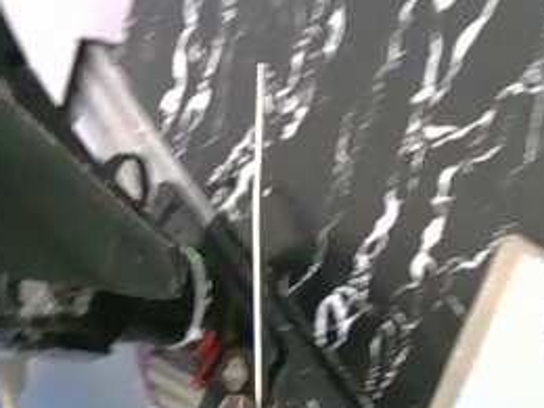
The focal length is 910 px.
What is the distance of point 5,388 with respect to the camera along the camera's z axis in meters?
0.913

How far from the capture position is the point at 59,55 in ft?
2.616

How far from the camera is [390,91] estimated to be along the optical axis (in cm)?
45.0

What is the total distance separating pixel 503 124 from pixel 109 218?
0.639ft

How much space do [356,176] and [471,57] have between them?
90 millimetres

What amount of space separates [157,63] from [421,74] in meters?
0.300

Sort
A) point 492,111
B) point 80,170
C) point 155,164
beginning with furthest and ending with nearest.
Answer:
point 155,164, point 492,111, point 80,170

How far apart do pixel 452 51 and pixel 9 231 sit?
225 millimetres

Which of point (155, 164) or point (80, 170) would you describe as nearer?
point (80, 170)

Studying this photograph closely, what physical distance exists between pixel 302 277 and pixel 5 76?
26.2 centimetres

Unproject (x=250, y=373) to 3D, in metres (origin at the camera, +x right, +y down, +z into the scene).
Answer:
(-0.013, 0.100, 0.529)

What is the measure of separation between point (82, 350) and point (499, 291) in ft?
0.844

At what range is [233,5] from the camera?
598mm

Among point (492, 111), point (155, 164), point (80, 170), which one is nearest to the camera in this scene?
point (80, 170)

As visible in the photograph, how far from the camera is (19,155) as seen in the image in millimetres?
261

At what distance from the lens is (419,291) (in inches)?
16.26

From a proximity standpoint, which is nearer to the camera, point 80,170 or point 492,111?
point 80,170

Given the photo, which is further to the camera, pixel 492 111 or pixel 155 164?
pixel 155 164

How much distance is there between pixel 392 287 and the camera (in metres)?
0.429

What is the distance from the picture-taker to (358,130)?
18.33 inches

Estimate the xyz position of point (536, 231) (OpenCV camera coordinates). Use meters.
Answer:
(0.106, 0.011, 0.358)

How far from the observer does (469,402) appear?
1.172ft

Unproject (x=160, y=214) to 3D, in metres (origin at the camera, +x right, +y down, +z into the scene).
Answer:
(-0.078, 0.009, 0.646)
